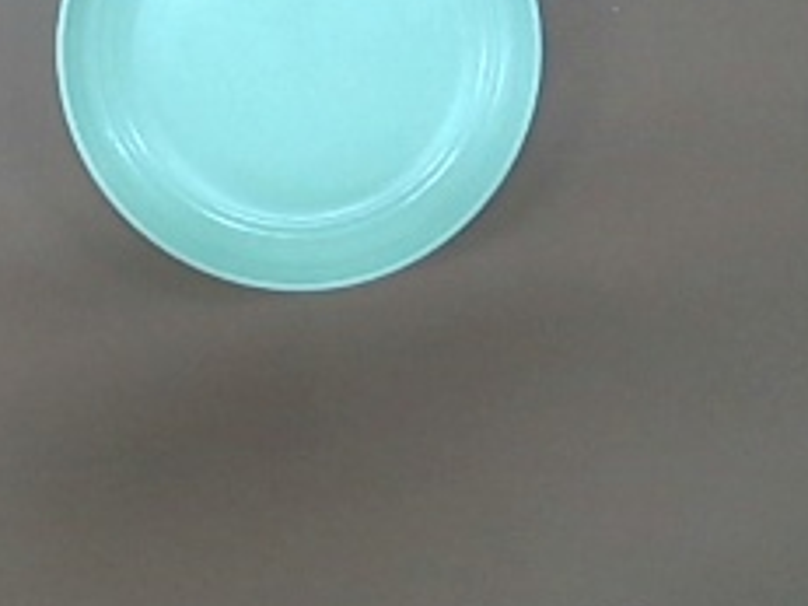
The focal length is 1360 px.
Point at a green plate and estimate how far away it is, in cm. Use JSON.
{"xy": [302, 5], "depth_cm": 57.1}
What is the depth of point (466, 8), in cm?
56.7
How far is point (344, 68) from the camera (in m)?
0.57
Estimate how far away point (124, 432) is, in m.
0.60
